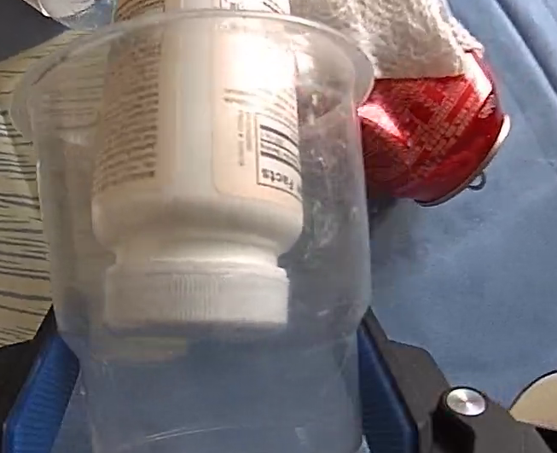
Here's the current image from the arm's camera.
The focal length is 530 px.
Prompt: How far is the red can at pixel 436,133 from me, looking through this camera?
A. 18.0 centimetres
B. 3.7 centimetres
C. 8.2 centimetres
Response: A. 18.0 centimetres

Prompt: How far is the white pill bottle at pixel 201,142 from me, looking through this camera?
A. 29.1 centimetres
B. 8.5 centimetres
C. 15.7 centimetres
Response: B. 8.5 centimetres

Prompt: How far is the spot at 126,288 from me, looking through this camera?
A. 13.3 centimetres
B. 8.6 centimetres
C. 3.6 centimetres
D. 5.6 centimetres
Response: B. 8.6 centimetres

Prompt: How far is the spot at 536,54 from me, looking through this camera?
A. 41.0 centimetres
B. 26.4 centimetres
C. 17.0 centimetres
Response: B. 26.4 centimetres

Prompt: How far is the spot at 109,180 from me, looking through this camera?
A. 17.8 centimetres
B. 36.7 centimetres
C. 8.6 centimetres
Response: C. 8.6 centimetres

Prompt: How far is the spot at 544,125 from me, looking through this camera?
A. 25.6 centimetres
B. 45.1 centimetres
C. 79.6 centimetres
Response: A. 25.6 centimetres

